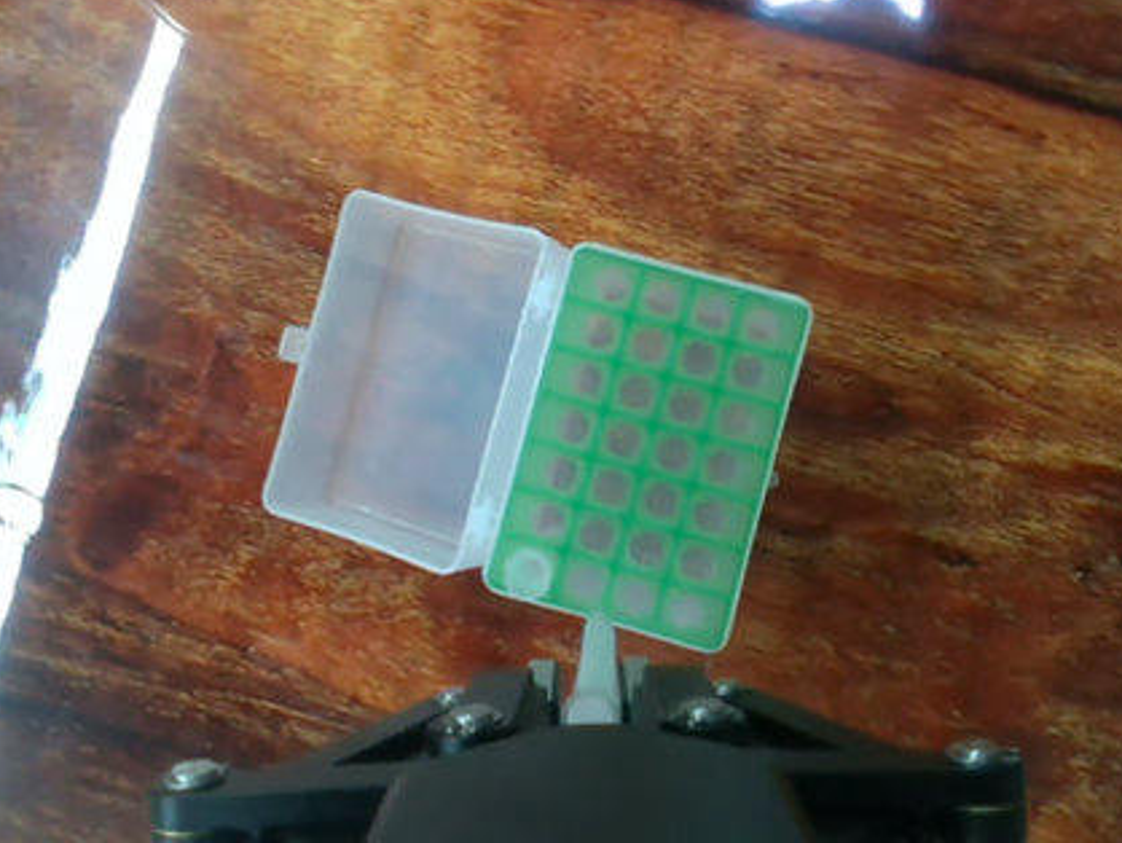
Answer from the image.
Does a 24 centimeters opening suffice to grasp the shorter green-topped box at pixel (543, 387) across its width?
yep
